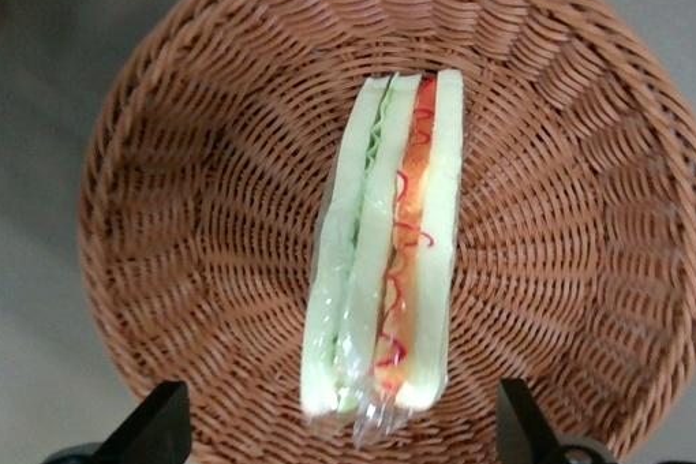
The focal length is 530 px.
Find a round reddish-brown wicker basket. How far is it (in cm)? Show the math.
Position in the image: (588, 249)
Edge pixels: (111, 356), (679, 97)
Size in the image = sqrt((679 - 111)**2 + (356 - 97)**2) = 624 px
Real size ~ 29.0 cm
Depth = focal length * real size / size in the image = 530 * 29.0 / 624 = 24.6 cm
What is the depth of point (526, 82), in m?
0.254
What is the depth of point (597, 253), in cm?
27.4
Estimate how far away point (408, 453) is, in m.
0.303
